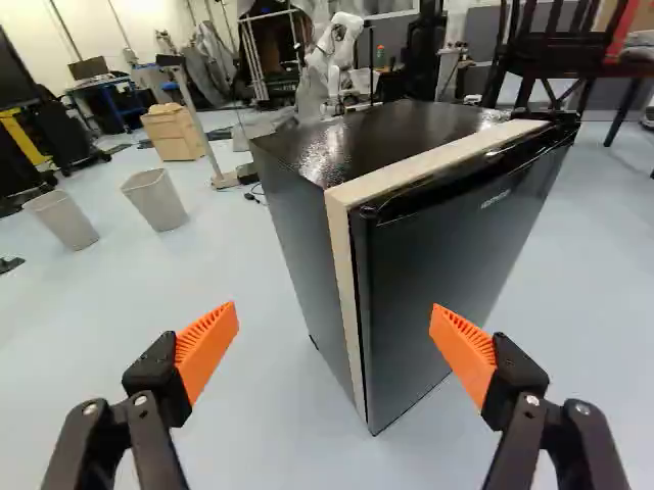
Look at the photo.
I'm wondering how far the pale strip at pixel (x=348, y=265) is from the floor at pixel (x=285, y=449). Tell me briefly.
74.3 centimetres or so.
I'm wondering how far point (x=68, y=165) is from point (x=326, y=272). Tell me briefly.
491.3 centimetres or so.
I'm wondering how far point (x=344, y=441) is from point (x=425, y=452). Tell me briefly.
24.0 centimetres or so.
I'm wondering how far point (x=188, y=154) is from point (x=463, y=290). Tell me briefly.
358.7 centimetres or so.
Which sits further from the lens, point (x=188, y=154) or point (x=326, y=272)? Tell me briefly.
That would be point (x=188, y=154).
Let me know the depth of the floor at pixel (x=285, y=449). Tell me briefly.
Roughly 75.2 centimetres.
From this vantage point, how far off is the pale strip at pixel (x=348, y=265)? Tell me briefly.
Roughly 33.6 centimetres.
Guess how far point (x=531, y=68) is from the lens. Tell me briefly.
It's roughly 155.2 centimetres from the lens.
